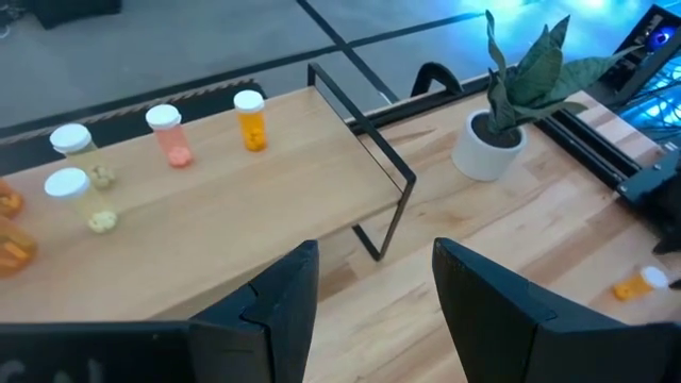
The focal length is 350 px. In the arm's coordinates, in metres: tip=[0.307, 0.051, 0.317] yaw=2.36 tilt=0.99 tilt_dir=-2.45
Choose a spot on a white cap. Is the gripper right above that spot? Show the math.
White cap: pixel (67, 184)
Going straight down, the gripper lands at: (324, 364)
Gap right in the image ≈ -0.198 m
Gap up in the image ≈ 0.106 m
Image right, in the arm's axes = (cos(yaw), sin(yaw)) = (cos(2.36), sin(2.36)) = (-0.710, 0.704)
Image up, in the arm's axes = (-sin(yaw), cos(yaw)) = (-0.704, -0.710)
Move = gap right · image right + gap up · image up = -0.198 · (-0.710, 0.704) + 0.106 · (-0.704, -0.710) = (0.066, -0.215) m
New position = tip + move = (0.307, 0.051) + (0.066, -0.215) = (0.373, -0.164) m
Distance to move = √(0.066² + (-0.215)²) = 0.225 m
Lined up (within 0.02 m)? 0.225 ≥ 0.02, so no
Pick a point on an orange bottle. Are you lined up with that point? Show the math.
Orange bottle: pixel (17, 243)
Going straight down, the gripper lands at: (324, 364)
Gap right in the image ≈ -0.246 m
Gap up in the image ≈ 0.080 m
Image right, in the arm's axes = (cos(yaw), sin(yaw)) = (cos(2.36), sin(2.36)) = (-0.710, 0.704)
Image up, in the arm's axes = (-sin(yaw), cos(yaw)) = (-0.704, -0.710)
Move = gap right · image right + gap up · image up = -0.246 · (-0.710, 0.704) + 0.080 · (-0.704, -0.710) = (0.118, -0.230) m
New position = tip + move = (0.307, 0.051) + (0.118, -0.230) = (0.425, -0.179) m
Distance to move = √(0.118² + (-0.230)²) = 0.259 m
Lined up (within 0.02 m)? 0.259 ≥ 0.02, so no
